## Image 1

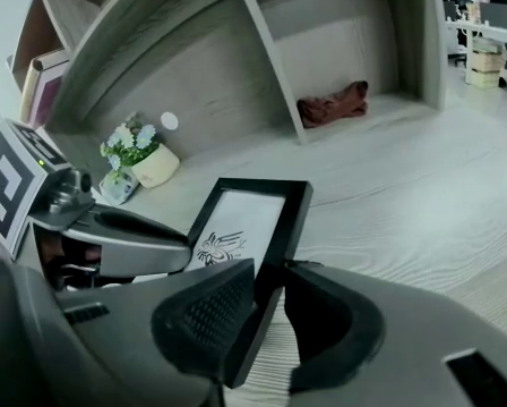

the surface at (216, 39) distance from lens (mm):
238
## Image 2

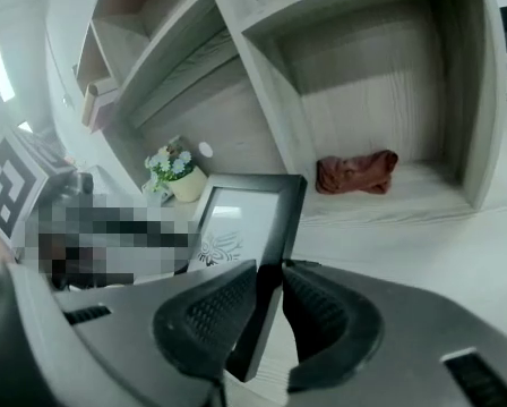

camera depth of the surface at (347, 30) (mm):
150
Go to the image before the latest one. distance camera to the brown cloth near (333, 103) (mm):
259
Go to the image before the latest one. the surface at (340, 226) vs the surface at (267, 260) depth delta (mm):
28
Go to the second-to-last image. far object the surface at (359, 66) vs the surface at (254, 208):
surface at (359, 66)
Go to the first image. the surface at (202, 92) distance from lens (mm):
328
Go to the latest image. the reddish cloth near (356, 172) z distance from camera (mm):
254
